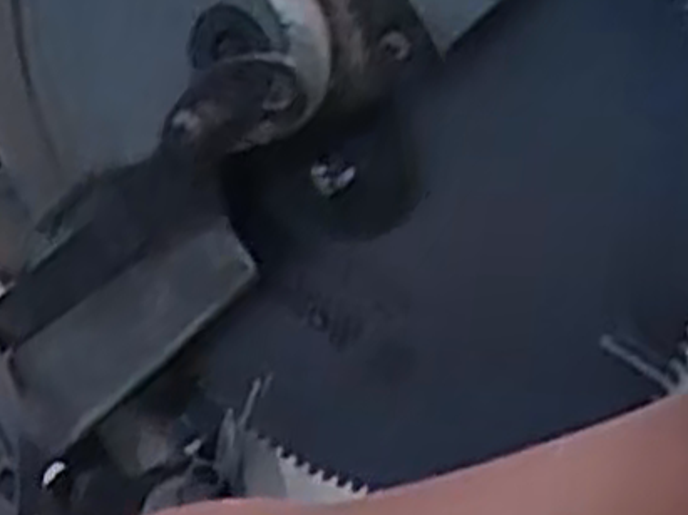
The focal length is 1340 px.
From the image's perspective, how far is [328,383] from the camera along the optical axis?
19.85 inches

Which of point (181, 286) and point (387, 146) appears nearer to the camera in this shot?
point (387, 146)

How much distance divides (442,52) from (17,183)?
21.6 cm

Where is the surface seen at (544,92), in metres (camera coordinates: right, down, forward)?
(0.057, -0.048, 0.402)

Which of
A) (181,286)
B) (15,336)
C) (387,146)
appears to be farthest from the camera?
(15,336)

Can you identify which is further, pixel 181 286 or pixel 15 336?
pixel 15 336

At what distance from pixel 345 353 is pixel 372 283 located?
0.112 feet

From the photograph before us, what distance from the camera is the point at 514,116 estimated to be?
1.336ft

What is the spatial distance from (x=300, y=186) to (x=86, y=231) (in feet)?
0.37

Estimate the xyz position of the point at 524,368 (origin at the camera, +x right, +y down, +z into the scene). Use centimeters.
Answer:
(6.2, 3.9, 48.4)

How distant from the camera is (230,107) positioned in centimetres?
42.5

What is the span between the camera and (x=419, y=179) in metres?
0.43

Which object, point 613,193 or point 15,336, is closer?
point 613,193

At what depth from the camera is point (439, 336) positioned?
0.48m

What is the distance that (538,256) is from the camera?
1.489 feet

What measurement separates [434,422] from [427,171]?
4.67 inches

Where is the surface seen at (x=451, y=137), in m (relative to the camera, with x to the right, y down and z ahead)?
(0.032, -0.036, 0.414)

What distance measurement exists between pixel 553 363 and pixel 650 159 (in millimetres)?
88

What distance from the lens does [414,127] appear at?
41.4 centimetres

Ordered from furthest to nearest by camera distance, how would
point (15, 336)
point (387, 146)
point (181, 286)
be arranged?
point (15, 336), point (181, 286), point (387, 146)

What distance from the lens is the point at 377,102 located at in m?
0.41

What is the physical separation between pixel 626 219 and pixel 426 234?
6.3 cm

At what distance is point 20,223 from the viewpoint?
0.53m
